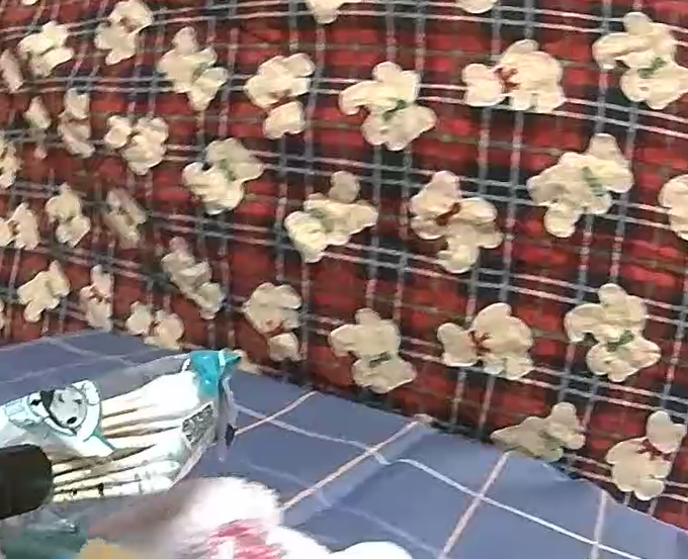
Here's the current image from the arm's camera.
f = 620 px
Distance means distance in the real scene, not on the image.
For the log: distance between pixel [219, 29] and pixel [384, 198]?
Answer:
21.8 cm
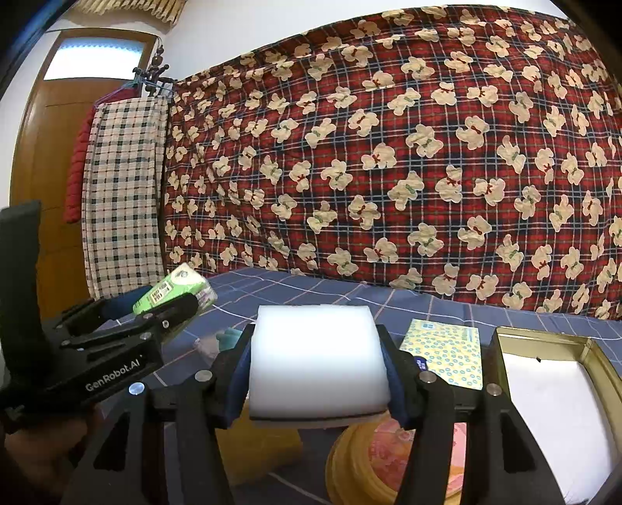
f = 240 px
For the log: distance between pixel [303, 240] and pixel [202, 230]?
Answer:
43.7 cm
